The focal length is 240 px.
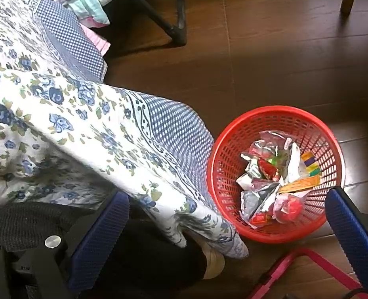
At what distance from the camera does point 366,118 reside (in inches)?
17.95

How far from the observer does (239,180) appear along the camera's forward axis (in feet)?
1.469

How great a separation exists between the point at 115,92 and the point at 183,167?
10.2 centimetres

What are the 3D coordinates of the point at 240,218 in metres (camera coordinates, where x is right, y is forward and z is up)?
(0.085, 0.369, -0.111)

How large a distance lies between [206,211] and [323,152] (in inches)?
10.16

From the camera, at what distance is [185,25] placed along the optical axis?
69.2 cm

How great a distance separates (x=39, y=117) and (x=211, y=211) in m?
0.146

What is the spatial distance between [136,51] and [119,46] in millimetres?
83

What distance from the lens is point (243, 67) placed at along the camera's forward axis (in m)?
0.593

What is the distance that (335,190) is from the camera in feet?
0.306

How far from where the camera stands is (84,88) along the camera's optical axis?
0.517 ft

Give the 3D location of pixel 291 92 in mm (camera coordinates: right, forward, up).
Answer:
(257, 536, 136)

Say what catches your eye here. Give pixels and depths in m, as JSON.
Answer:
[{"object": "floral quilt", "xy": [28, 121], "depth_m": 0.109}, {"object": "dark wood floor", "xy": [305, 58], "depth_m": 0.542}, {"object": "red basket", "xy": [226, 153], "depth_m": 0.404}]

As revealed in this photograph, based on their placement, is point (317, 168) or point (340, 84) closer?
point (317, 168)

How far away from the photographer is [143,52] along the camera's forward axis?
71.6cm

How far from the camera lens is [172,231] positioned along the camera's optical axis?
190 mm

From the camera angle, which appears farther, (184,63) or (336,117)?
(184,63)

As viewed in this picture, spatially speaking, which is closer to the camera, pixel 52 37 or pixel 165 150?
pixel 165 150
